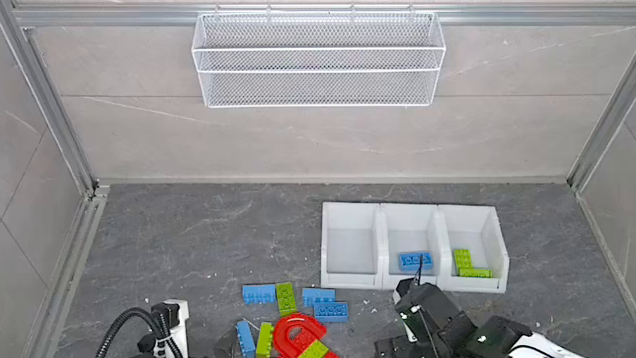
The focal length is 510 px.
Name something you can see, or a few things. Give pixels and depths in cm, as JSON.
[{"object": "green lego under arch", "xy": [311, 357], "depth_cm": 93.0}, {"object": "blue lego", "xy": [327, 312], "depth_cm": 98.7}, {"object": "red arch lego piece", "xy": [293, 335], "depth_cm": 97.2}, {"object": "blue lego", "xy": [310, 296], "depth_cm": 99.6}, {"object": "blue lego", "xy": [254, 293], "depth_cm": 100.6}, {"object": "green lego left upright", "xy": [265, 343], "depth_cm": 93.8}]
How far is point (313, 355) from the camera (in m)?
0.93
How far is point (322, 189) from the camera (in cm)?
122.5
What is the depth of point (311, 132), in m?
1.17
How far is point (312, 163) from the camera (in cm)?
122.0
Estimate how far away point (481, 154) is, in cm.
121.1
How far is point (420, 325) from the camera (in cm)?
66.4
